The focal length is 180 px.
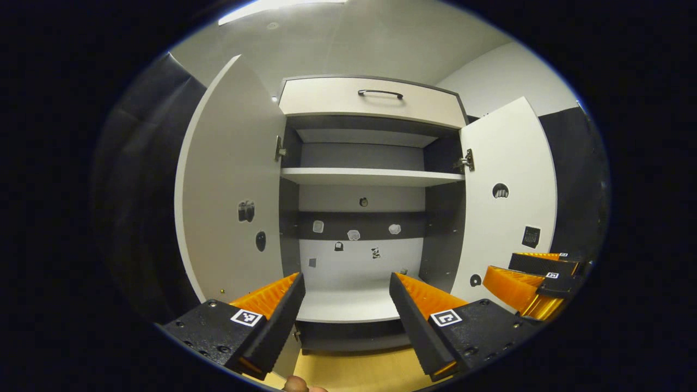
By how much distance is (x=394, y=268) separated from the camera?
0.665 metres

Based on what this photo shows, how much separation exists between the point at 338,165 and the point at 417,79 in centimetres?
161.8

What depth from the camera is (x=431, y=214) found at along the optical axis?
0.607 m

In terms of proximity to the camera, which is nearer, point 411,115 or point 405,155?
point 411,115

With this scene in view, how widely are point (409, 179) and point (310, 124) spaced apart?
0.323 meters

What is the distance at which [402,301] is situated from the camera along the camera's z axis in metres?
0.101

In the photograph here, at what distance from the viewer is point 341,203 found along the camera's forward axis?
26.24 inches

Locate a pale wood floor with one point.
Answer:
(354, 373)

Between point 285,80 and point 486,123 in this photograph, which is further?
point 285,80

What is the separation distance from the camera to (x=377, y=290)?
22.59 inches

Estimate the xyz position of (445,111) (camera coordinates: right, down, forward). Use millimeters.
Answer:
(281, -281, 388)

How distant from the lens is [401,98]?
387mm

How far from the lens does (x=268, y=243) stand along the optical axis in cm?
32.9

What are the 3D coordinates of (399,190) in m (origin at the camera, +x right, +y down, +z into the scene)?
(0.207, -0.032, 0.672)

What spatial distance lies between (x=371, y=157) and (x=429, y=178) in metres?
0.288

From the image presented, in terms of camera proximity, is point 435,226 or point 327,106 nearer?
point 327,106

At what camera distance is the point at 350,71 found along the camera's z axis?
127.0cm

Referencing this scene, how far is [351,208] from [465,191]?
0.415m
